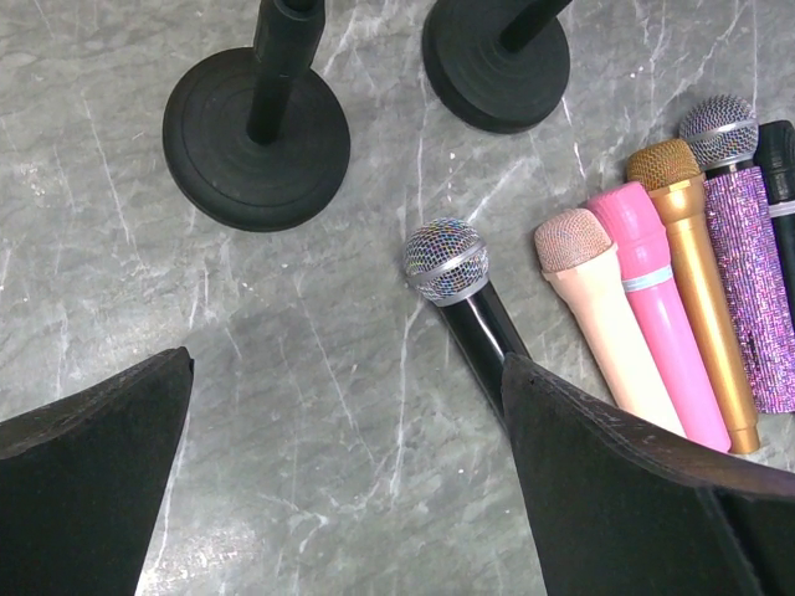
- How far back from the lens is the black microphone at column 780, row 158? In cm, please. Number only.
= 39.6
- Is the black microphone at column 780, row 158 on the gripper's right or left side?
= right
